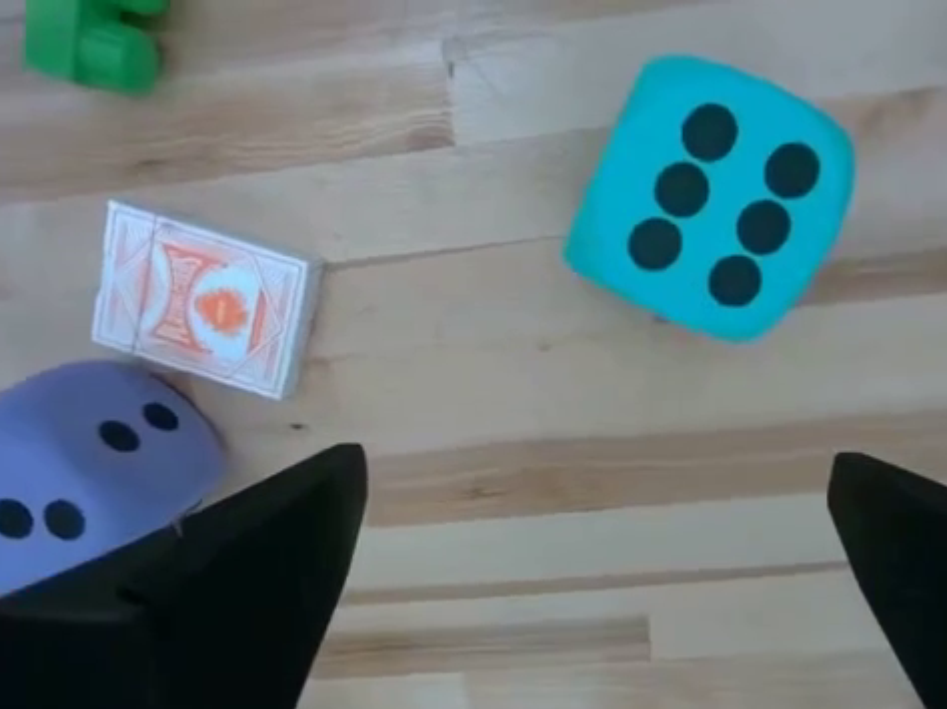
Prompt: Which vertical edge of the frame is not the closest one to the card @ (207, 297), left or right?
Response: Right.

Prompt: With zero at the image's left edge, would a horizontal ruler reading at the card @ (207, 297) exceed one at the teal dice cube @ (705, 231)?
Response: No.

